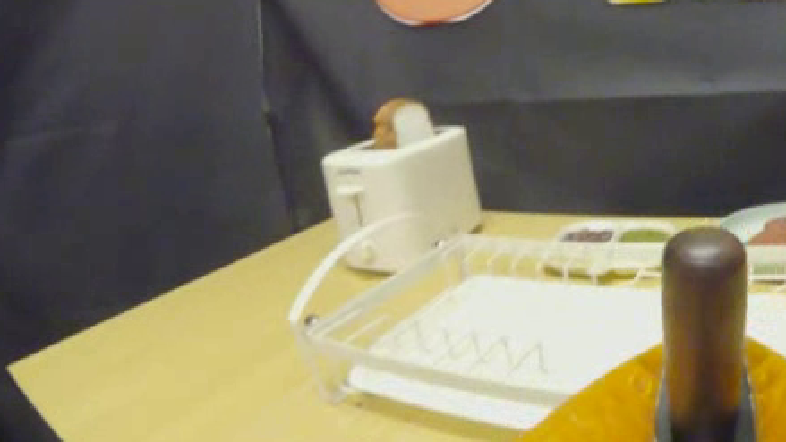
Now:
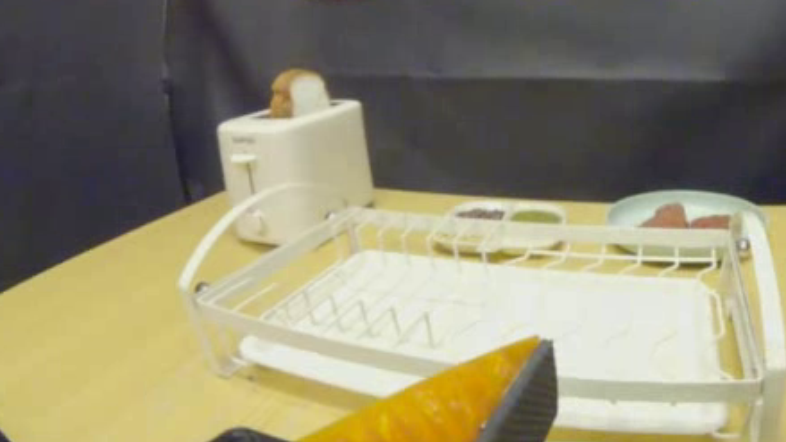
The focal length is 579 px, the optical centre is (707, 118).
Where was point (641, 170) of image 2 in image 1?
[751, 184]
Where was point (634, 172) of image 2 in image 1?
[744, 186]
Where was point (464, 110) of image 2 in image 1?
[571, 130]
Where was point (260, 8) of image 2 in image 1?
[358, 39]
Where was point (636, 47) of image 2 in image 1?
[737, 60]
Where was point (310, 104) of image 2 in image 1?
[414, 134]
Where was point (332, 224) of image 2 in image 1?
[441, 252]
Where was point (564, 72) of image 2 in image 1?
[670, 88]
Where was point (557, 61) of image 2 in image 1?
[662, 78]
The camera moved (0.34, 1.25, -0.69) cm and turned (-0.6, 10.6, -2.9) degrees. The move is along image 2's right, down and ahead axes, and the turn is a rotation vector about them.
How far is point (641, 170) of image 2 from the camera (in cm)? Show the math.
In image 1: (751, 184)
Lens distortion: too large to triangulate
Depth ≈ 92.9 cm
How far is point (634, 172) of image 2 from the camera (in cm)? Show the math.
In image 1: (744, 186)
Lens distortion: too large to triangulate
Depth ≈ 92.8 cm
